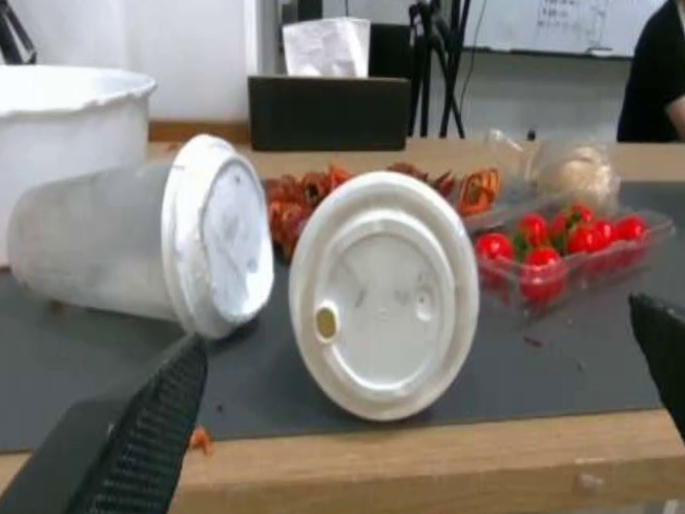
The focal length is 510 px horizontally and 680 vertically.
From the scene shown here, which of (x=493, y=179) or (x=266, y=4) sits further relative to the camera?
(x=266, y=4)

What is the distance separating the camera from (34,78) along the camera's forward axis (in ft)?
1.748

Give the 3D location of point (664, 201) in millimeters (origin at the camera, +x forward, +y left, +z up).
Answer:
(580, -380, 49)

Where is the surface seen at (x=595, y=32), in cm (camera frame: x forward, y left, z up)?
(265.1, -133.9, 89.2)

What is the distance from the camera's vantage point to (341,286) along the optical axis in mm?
231

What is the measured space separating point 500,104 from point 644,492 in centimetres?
286.8

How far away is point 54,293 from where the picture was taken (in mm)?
330

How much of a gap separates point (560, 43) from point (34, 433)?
2.883 meters

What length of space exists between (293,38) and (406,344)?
58.6 cm

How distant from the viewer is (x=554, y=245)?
1.341ft

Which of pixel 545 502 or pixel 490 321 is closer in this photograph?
pixel 545 502

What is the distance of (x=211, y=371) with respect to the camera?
0.289 m

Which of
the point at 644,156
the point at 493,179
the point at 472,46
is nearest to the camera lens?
the point at 493,179

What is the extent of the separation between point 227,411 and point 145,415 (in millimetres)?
179

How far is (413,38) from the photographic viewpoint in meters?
2.265

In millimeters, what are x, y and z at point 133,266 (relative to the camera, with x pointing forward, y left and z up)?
(283, 113, -4)

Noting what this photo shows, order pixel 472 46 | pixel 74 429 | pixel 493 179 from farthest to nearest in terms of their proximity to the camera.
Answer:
pixel 472 46, pixel 493 179, pixel 74 429

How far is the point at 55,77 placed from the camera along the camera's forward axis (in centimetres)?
53.8

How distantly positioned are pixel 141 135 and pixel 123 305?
0.180 meters

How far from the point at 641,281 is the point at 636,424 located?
175 mm

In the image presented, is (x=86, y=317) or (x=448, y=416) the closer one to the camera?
(x=448, y=416)

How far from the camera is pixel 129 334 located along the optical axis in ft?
1.059

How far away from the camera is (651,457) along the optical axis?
0.233 m
